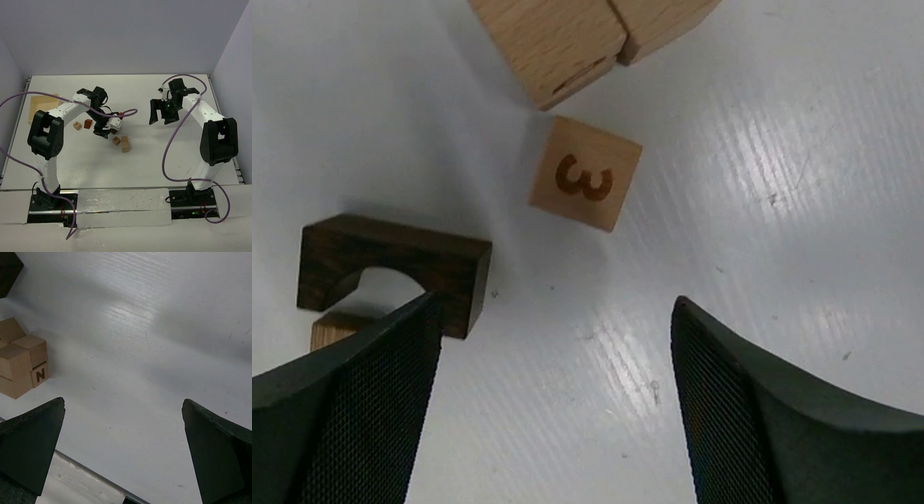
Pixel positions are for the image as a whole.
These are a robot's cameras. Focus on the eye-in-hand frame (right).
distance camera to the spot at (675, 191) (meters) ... 0.198
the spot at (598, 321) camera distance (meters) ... 0.210
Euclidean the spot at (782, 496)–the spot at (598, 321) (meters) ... 0.140
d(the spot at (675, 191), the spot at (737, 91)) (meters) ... 0.042
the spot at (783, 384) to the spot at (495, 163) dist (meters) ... 0.138
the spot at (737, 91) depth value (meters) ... 0.191
